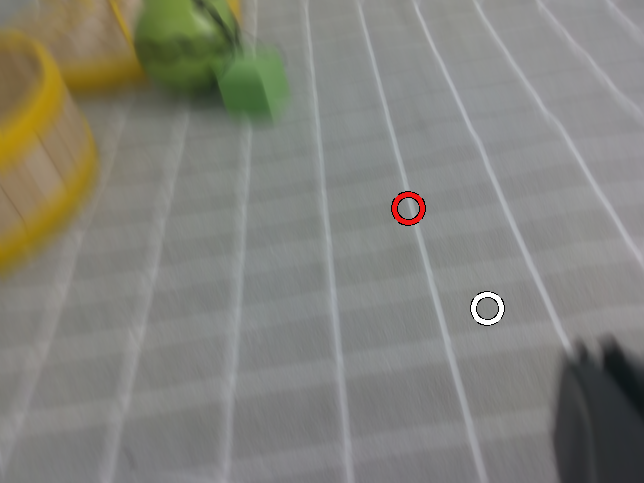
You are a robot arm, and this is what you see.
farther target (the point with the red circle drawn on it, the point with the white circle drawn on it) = The point with the red circle drawn on it.
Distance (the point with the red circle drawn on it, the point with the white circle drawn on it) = 0.086 meters.
